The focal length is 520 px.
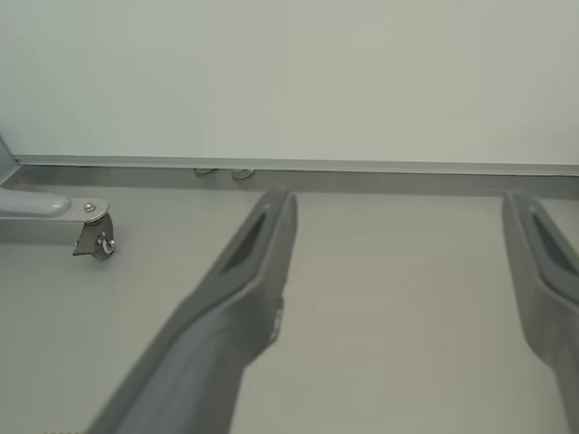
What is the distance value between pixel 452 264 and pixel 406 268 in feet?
0.207

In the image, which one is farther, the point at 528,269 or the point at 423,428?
the point at 423,428

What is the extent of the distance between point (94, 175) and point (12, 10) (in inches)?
12.56

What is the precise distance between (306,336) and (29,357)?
34.5 centimetres

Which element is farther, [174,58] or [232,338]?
[174,58]

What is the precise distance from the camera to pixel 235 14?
650mm

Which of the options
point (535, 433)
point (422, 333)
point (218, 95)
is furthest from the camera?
point (218, 95)

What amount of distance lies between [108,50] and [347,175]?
400 mm

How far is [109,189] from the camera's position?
948 mm

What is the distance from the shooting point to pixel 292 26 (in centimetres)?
64.2

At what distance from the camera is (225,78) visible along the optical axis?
2.366 ft

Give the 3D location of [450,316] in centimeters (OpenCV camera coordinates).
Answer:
(19.8, 12.4, 62.8)

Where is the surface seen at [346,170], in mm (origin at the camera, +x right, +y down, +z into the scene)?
(86, -70, 776)

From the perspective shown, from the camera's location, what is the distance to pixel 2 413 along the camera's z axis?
26.14 inches

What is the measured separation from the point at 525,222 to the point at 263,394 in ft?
1.822

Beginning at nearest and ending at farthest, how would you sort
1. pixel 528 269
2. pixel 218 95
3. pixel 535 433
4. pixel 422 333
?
1. pixel 528 269
2. pixel 535 433
3. pixel 422 333
4. pixel 218 95

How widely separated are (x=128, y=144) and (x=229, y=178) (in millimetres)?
168

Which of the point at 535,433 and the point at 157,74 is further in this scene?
the point at 157,74

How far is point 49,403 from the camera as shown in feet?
2.167

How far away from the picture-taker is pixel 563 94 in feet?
1.995

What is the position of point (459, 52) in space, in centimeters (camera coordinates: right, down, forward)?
(21.1, -20.5, 60.8)

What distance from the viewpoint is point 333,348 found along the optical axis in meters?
0.633

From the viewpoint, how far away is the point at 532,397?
536 mm
